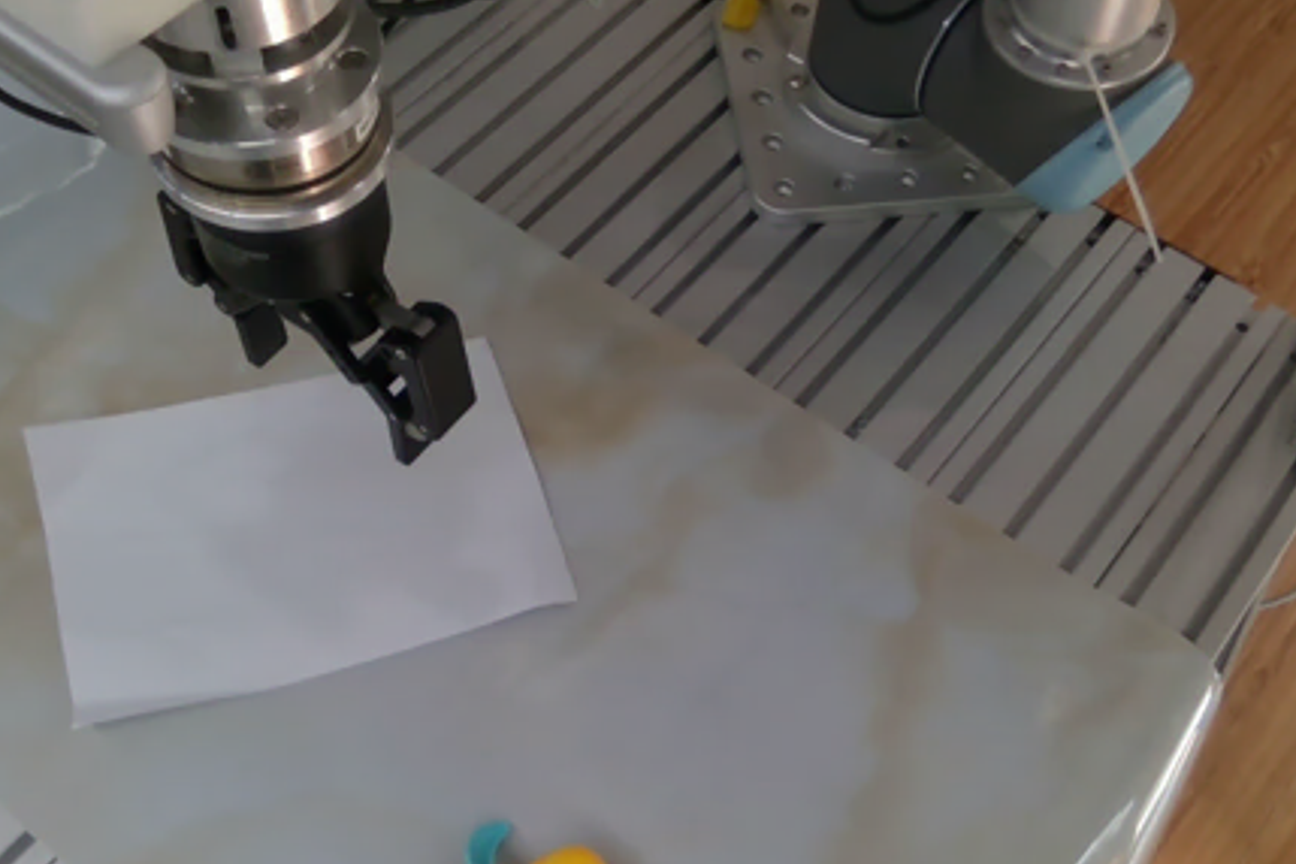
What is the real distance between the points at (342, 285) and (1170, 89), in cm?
56.8
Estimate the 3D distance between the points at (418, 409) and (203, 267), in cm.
12.9
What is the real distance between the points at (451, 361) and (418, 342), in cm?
2.6
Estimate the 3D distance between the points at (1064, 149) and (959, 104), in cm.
8.0
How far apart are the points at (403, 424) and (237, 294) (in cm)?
8.9
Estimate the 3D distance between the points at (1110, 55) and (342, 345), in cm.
51.2
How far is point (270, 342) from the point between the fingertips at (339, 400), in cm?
4.4
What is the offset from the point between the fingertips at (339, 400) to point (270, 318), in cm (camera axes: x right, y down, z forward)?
-3.1, -3.7, -0.4
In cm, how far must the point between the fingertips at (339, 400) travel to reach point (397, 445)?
5.0
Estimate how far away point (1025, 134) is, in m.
0.874
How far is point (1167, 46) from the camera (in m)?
0.830
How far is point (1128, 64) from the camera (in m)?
0.822
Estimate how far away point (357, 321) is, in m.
0.553
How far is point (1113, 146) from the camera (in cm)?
84.9
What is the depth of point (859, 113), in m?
0.996
